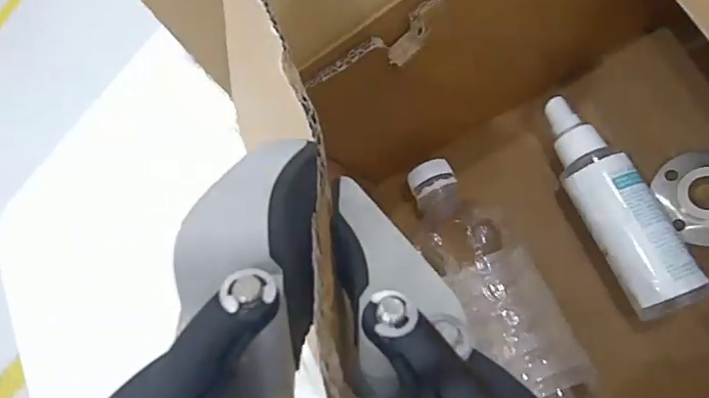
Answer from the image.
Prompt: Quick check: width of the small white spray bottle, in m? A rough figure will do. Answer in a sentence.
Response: Side to side, the width of the small white spray bottle is about 0.04 m.

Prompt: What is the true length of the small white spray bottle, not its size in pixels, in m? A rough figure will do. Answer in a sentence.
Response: Lengthwise, the small white spray bottle comes in at around 0.13 m.

